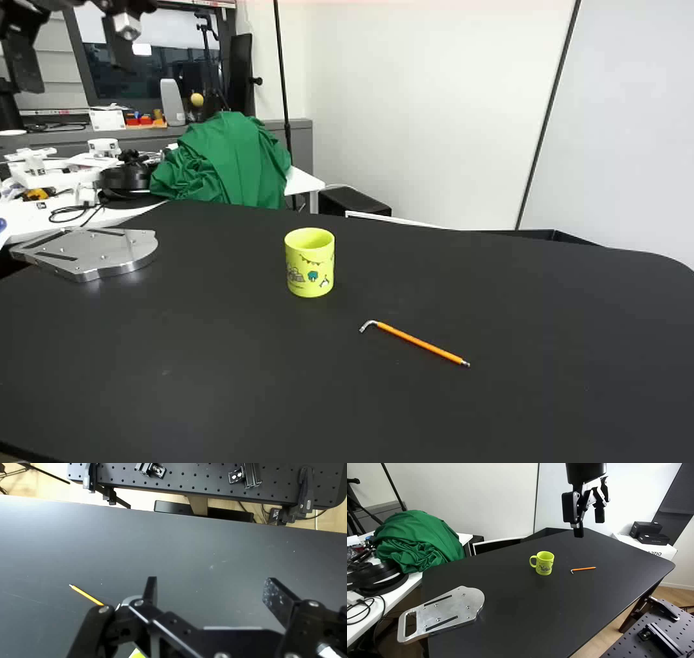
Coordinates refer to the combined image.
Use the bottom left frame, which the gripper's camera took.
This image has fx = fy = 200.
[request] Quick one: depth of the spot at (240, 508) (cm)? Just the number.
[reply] 122.9
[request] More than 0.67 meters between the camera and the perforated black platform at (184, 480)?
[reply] No
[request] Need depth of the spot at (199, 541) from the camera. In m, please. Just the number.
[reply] 0.503
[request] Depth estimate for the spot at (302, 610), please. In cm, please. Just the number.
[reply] 10.7
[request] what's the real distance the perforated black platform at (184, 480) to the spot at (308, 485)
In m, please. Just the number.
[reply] 0.274
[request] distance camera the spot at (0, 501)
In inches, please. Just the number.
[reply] 23.3
